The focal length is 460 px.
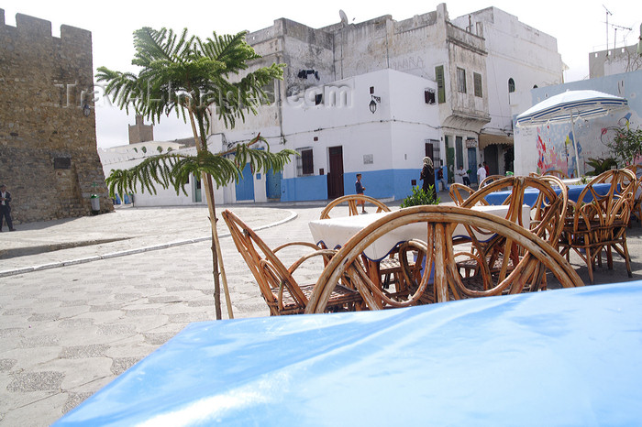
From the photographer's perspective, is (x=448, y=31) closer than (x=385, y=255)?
No

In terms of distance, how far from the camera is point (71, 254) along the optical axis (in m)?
8.19

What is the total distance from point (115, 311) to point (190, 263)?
2.45 metres

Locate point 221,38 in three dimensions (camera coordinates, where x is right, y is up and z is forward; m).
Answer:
(-0.59, 1.04, 2.74)

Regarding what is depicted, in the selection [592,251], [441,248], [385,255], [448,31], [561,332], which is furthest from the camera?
[448,31]

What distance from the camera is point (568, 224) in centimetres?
398

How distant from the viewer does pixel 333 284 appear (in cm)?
144

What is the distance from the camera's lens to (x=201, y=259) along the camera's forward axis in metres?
6.75

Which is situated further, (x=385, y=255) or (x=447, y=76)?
(x=447, y=76)

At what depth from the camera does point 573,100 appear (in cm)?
788

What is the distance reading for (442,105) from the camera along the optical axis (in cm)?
2147

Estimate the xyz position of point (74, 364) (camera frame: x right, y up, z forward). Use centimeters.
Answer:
(-148, -91, 277)

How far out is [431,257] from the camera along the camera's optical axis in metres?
1.59

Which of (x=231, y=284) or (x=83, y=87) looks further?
(x=83, y=87)

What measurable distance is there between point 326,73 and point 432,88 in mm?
6351

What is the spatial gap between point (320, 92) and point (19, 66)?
39.0 feet

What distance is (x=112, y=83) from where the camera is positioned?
256 cm

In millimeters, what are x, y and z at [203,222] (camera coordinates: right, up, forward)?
(-3400, -251, 13297)

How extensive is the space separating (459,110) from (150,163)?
21.0 meters

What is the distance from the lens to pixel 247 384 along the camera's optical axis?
748mm

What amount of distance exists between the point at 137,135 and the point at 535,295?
163 ft

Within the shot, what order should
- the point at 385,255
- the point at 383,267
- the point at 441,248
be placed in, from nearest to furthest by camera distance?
the point at 441,248 < the point at 385,255 < the point at 383,267

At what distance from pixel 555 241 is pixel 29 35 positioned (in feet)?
67.3
